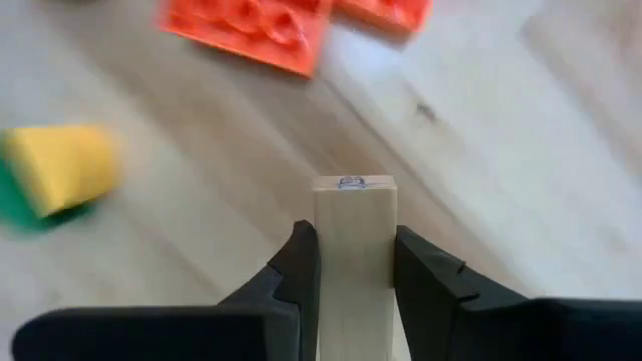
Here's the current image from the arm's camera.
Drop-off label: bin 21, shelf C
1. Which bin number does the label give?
Bin 21
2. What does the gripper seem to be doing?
It seems to be picking up or moving a pale wooden block.
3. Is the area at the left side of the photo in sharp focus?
No, the left side of the photo is blurry.
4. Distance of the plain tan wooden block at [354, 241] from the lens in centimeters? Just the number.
9.5
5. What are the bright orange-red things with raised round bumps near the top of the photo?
They look like toy building bricks.
